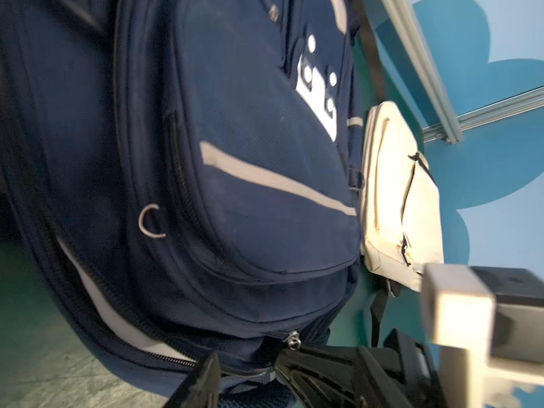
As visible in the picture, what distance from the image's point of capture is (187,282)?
0.119m

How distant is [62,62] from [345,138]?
28.9 centimetres

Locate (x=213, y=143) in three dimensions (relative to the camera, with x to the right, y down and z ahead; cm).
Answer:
(-2.9, -2.8, 11.6)

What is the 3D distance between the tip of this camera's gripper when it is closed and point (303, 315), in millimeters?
85

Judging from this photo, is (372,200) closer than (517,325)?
No

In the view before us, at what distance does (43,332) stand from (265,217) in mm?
152

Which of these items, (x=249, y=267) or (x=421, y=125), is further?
(x=421, y=125)

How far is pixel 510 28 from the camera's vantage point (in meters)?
0.445

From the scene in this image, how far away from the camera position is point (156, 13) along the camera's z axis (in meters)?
0.109

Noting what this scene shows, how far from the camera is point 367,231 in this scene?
1.193ft

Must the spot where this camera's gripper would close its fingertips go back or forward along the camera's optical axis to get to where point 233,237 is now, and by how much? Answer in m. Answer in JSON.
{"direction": "forward", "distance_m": 0.024}

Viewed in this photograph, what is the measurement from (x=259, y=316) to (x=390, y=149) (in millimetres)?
418

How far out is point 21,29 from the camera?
0.094 metres

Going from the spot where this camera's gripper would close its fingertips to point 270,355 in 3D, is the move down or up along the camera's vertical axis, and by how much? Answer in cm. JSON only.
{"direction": "down", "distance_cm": 4.8}

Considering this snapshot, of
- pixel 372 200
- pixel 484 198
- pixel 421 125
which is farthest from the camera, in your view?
pixel 421 125

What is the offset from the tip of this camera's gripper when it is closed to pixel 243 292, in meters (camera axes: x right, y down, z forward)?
(-0.024, -0.003, 0.045)

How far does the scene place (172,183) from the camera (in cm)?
11.1

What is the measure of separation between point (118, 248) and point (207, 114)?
0.259ft

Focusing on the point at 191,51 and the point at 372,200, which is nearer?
the point at 191,51

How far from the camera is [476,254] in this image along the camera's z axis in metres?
0.551

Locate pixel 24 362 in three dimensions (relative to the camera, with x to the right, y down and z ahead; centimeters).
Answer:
(-14.5, 8.7, 14.2)

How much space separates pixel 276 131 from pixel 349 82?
0.735ft

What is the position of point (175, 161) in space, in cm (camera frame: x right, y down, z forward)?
(-4.3, -1.8, 10.8)

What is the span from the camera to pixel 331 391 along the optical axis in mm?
139

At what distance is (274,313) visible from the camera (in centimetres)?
15.1

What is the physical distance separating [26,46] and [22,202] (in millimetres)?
56

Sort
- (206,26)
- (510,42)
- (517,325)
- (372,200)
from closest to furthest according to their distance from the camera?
(517,325) → (206,26) → (372,200) → (510,42)
